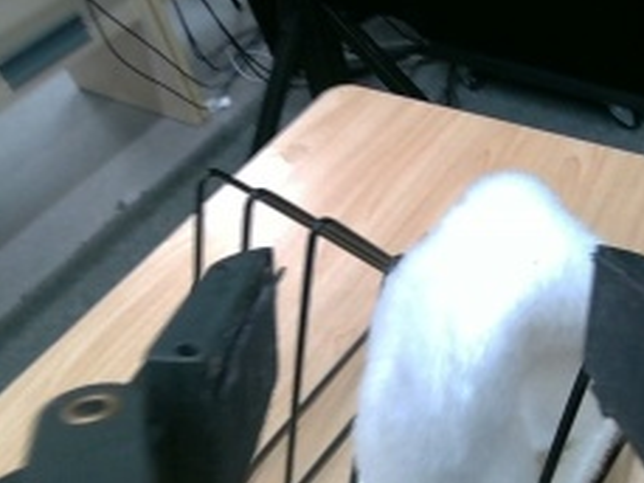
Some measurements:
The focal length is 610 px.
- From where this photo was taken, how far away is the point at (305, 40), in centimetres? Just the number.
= 141
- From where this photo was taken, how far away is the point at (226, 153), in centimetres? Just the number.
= 159
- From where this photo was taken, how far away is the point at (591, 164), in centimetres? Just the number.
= 44
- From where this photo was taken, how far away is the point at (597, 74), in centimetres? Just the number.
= 133
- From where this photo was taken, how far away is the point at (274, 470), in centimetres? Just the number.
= 33
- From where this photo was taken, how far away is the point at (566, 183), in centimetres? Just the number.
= 43
